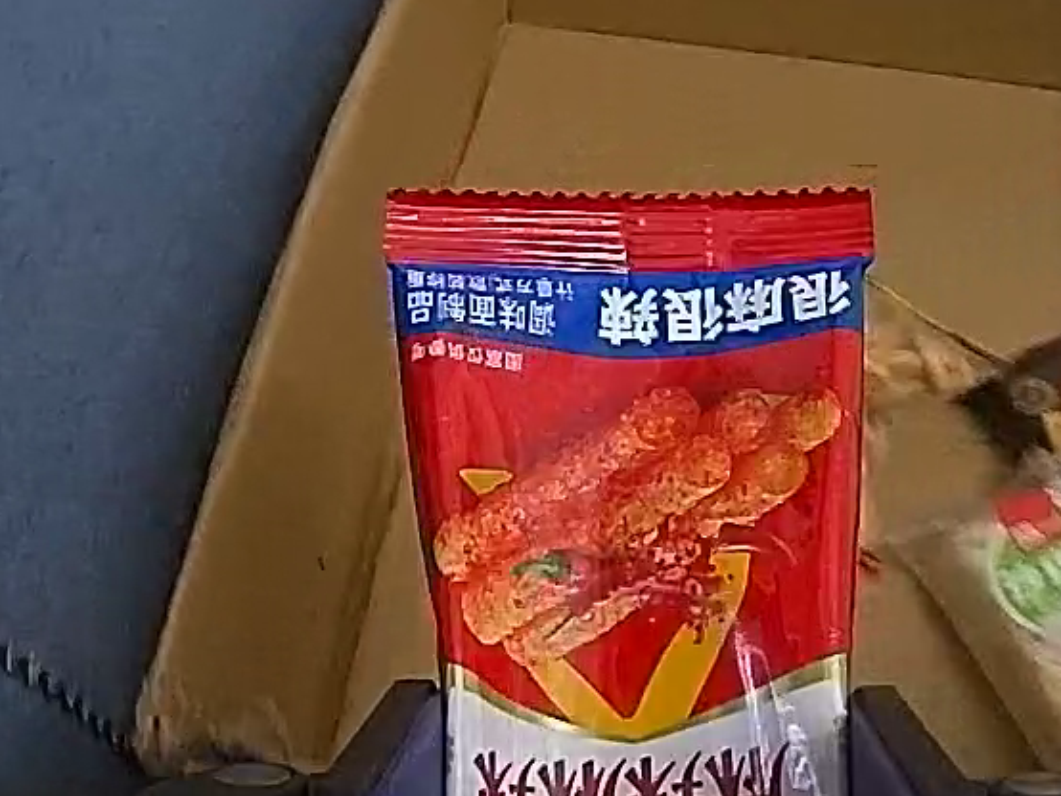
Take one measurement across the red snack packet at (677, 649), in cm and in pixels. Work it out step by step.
Physical size ≈ 4.4 cm
Endpoints: (442, 653), (850, 647)
Size in pixels = √((850 - 442)² + (653 - 647)²) = 408 px
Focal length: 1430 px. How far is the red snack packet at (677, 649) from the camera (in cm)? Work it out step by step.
Distance = focal length · physical size / size in pixels = 1430 · 4.4 / 408 = 15.4 cm
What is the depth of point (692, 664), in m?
0.150
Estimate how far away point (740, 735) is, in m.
0.147
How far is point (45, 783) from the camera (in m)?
0.260
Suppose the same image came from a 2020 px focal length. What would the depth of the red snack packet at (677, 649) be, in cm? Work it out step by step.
Distance = focal length · physical size / size in pixels = 2020 · 4.4 / 408 = 21.8 cm
